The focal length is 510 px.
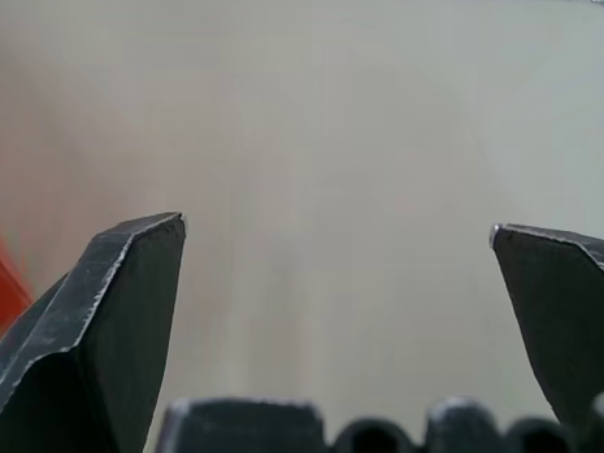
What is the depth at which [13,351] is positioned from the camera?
0.061 m

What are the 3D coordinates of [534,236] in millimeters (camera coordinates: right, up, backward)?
(39, -2, -87)

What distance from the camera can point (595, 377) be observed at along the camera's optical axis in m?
0.071

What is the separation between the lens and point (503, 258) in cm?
9.8

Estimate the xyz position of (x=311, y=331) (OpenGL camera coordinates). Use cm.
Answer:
(0.3, -3.2, -16.1)

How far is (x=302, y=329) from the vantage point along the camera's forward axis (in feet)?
0.529

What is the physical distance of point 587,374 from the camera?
73mm

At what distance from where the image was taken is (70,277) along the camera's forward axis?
0.220 ft

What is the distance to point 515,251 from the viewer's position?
94mm

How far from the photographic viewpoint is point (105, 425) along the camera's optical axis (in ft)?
0.204

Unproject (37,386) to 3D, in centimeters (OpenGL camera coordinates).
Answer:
(-2.8, -1.7, -5.6)

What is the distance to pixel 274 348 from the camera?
0.157 m
